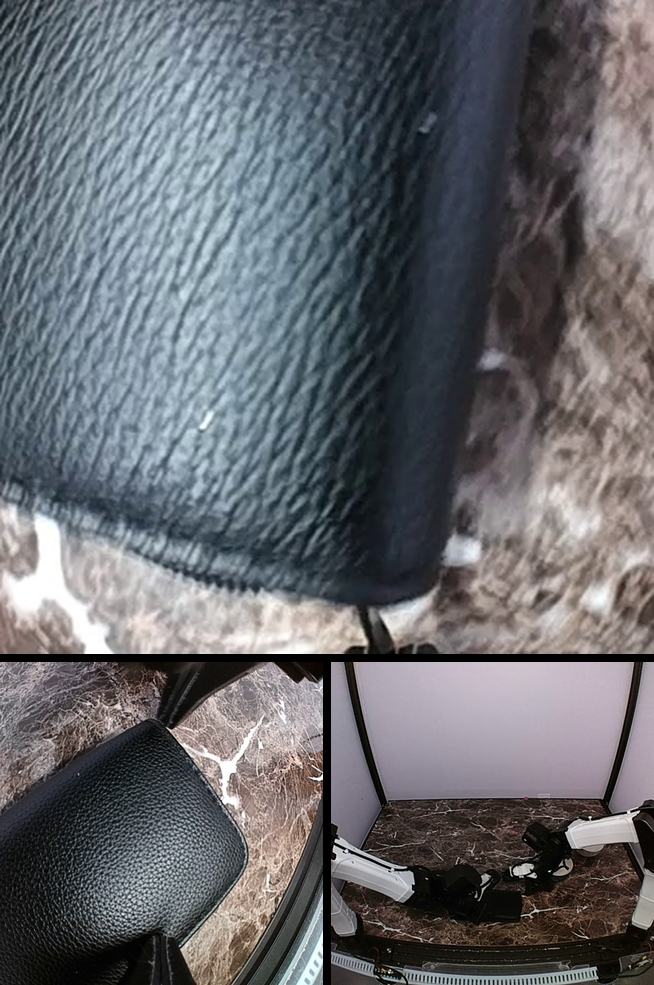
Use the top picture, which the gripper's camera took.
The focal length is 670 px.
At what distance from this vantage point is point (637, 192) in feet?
0.301

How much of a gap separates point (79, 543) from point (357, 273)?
0.266 ft

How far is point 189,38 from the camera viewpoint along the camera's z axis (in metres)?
0.075

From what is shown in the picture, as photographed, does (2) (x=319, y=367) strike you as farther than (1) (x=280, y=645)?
No

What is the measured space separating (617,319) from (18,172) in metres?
0.086

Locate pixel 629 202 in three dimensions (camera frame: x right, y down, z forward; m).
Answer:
(0.045, -0.019, 0.092)

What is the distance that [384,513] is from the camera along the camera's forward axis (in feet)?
0.245

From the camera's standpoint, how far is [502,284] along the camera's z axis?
0.320ft

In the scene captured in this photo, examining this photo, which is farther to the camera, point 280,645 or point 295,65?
point 280,645

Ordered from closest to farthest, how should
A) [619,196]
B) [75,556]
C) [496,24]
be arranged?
[496,24] < [619,196] < [75,556]

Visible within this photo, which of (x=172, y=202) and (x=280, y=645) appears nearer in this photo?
(x=172, y=202)

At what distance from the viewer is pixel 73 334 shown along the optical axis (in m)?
0.079

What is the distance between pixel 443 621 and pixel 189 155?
82 millimetres

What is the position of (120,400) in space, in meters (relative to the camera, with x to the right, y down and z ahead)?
(-0.025, 0.009, 0.078)

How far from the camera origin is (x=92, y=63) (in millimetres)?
76

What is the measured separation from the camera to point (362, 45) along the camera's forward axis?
72 mm

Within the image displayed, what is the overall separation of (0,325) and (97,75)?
3.4 cm

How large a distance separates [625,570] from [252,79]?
9.1cm

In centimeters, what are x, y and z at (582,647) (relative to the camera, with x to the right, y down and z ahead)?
(4.2, 5.4, 9.8)

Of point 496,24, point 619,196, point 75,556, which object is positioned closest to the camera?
point 496,24

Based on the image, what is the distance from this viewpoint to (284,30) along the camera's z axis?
0.239ft

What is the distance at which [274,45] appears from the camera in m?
0.073

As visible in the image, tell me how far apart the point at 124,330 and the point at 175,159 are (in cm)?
2.1
